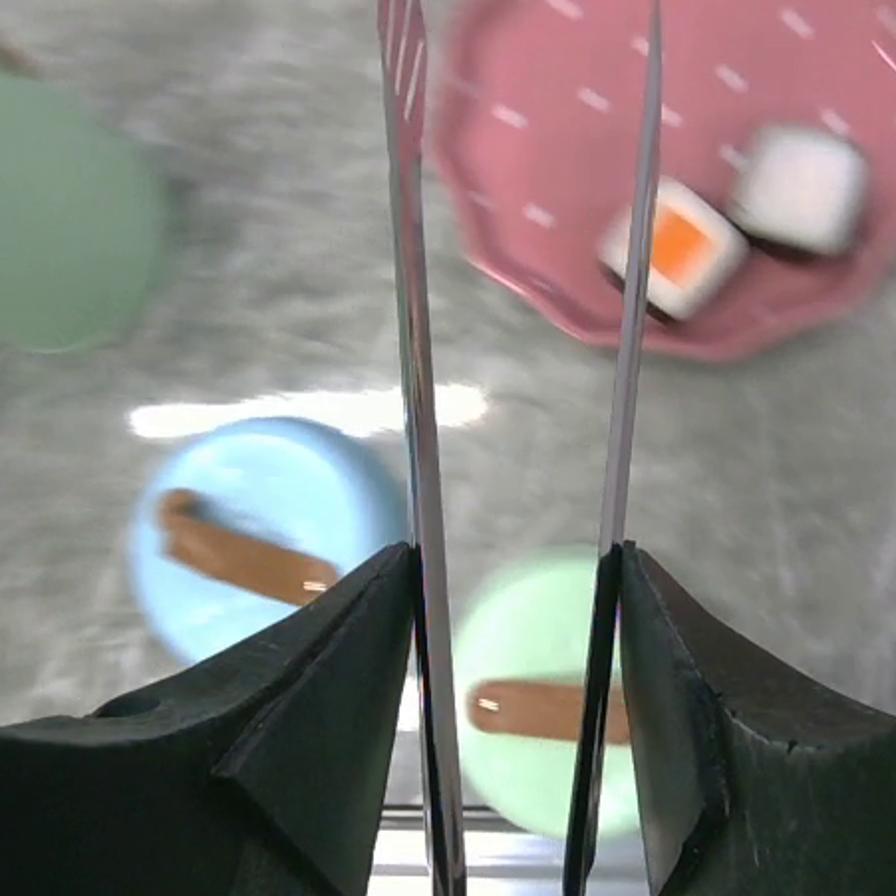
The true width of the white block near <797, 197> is 4cm.
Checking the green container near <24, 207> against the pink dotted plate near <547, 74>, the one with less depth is the green container.
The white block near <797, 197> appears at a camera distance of 28cm.
